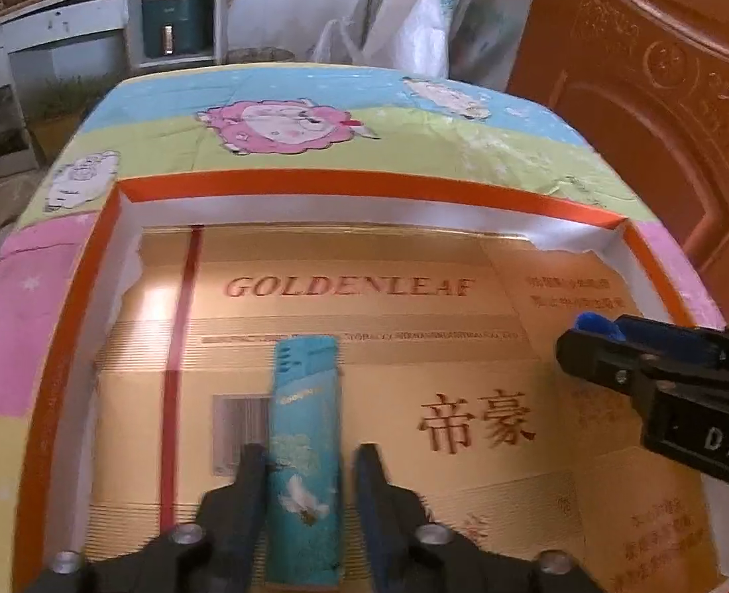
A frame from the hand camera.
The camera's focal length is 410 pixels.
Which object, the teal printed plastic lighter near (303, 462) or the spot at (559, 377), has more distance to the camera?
the spot at (559, 377)
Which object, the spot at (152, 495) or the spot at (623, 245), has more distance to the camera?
the spot at (623, 245)
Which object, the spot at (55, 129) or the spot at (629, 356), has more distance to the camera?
the spot at (55, 129)
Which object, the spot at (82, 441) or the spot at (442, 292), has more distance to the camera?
the spot at (442, 292)
